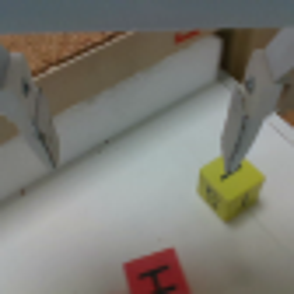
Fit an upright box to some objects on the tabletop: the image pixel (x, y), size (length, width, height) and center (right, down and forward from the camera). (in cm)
- yellow cube: [243, 187]; [3.7, 3.3, 3.7]; [6.3, 3.1, 28.2] cm

